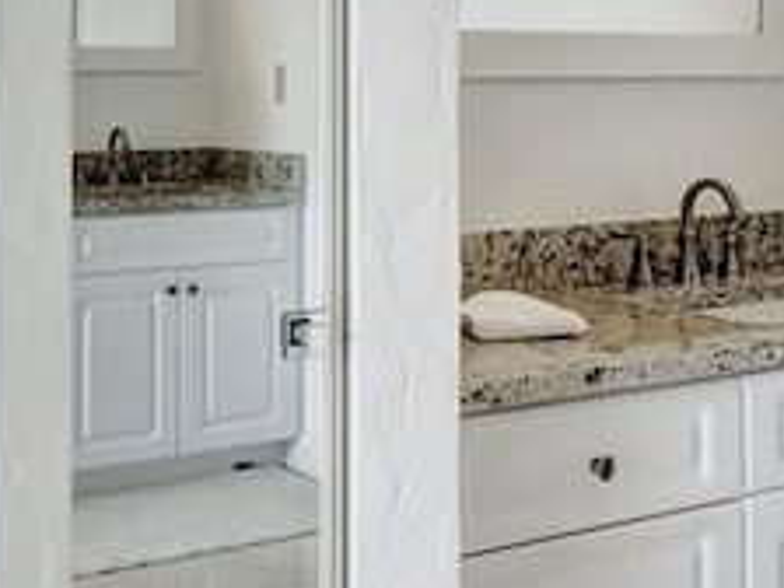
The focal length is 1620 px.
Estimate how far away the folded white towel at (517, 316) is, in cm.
232.1
